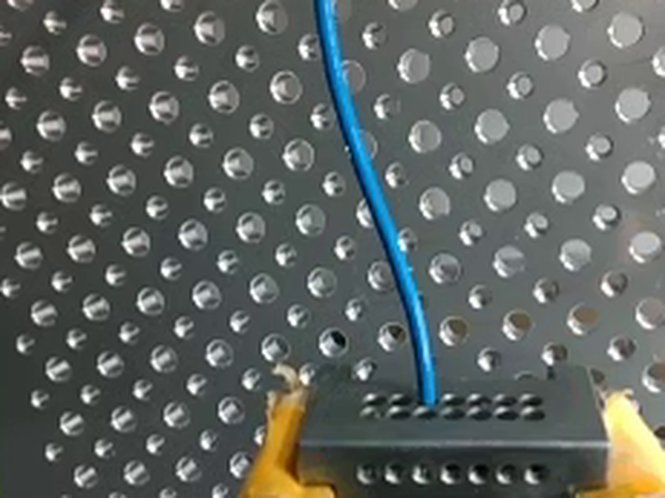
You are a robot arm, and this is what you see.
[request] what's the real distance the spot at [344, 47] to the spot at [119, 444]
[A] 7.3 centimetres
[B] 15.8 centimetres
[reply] [B]
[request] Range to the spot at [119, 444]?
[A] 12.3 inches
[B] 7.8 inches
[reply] [A]
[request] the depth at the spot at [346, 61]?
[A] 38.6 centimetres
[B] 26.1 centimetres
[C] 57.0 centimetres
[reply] [B]
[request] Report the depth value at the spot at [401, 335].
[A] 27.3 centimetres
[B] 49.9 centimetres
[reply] [A]
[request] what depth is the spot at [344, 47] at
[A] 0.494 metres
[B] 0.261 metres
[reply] [B]
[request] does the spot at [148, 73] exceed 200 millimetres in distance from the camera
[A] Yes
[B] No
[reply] [A]
